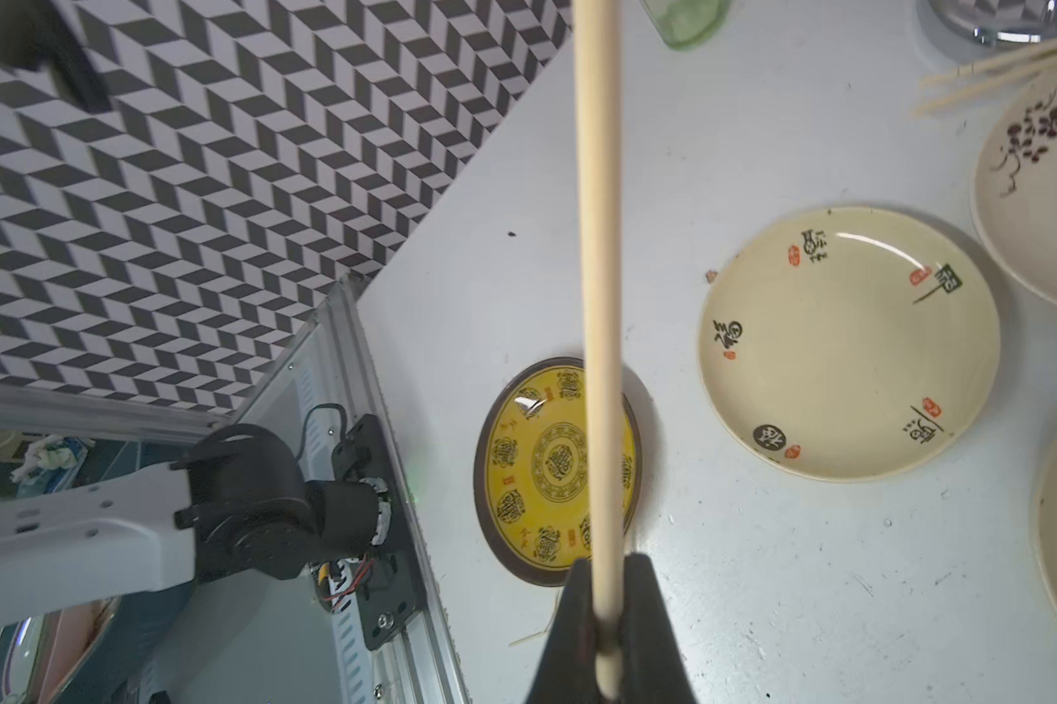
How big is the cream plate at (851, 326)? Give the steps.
Actual span ≈ 15.2 cm
Edges: (849, 208), (849, 480)
Span in the image = 480 - 208 = 272 px
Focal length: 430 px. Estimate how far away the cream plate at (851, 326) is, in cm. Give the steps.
Depth = focal length * actual span / span in the image = 430 * 15.2 / 272 = 24.0 cm
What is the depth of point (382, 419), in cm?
44.4
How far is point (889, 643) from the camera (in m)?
0.214
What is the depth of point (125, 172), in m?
0.395
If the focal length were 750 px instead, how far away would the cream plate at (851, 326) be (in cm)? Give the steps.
Depth = focal length * actual span / span in the image = 750 * 15.2 / 272 = 41.9 cm
